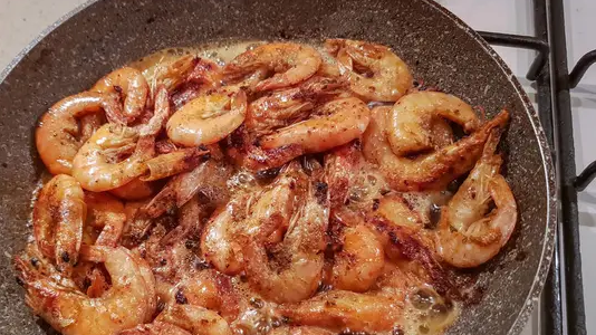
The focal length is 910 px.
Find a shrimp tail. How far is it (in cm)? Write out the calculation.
Location: (174, 163)
Endpoints: (141, 175), (209, 151)
Span in the image = sqrt((209 - 141)**2 + (175 - 151)**2) = 72 px
Real span ~ 3.6 cm
Distance from the camera = focal length * real span / span in the image = 910 * 3.6 / 72 = 45.5 cm
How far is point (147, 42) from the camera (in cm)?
52.4
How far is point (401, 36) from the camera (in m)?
0.511
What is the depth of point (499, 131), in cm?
45.7
